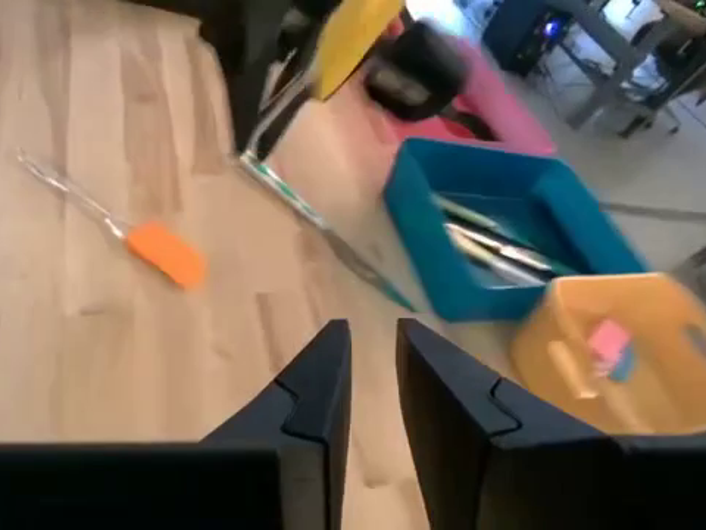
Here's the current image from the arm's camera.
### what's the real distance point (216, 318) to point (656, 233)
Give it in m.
2.995 m

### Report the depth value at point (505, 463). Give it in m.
0.059 m

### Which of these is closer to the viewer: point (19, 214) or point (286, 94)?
point (286, 94)

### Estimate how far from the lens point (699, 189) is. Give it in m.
3.427 m

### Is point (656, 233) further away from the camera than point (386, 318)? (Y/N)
Y

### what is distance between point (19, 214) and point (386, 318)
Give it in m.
0.288 m

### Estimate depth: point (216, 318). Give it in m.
0.344 m

